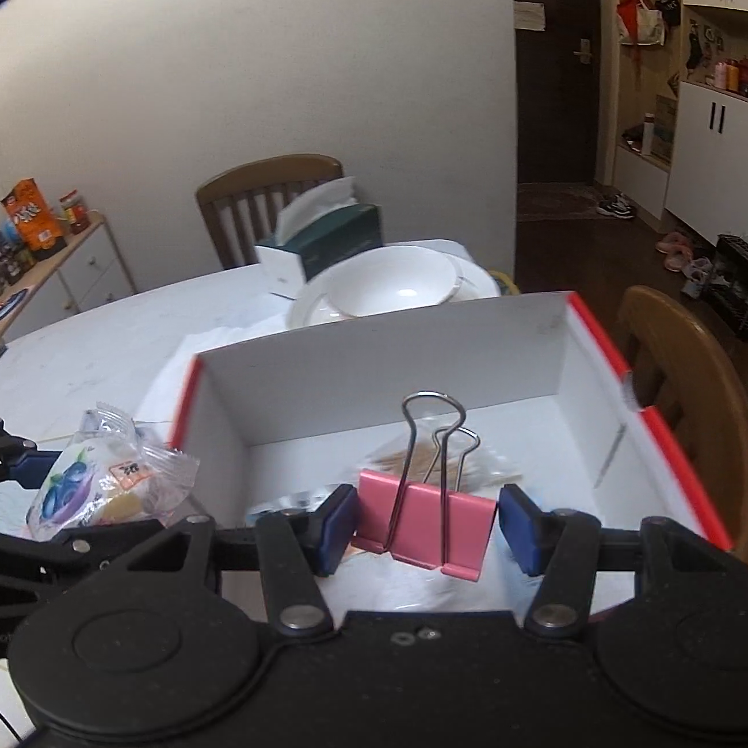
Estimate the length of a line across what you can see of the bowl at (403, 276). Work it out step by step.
Physical size ~ 11.5 cm
Opposite edges: (328, 289), (458, 268)
Apparent size = sqrt((458 - 328)**2 + (289 - 268)**2) = 132 px
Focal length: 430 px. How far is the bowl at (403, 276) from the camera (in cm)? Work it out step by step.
Depth = focal length * physical size / apparent size = 430 * 11.5 / 132 = 37.5 cm
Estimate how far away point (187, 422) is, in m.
0.24
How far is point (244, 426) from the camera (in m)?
0.33
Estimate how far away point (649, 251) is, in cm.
204.1
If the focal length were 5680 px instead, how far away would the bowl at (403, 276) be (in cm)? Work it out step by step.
Depth = focal length * physical size / apparent size = 5680 * 11.5 / 132 = 494.8 cm
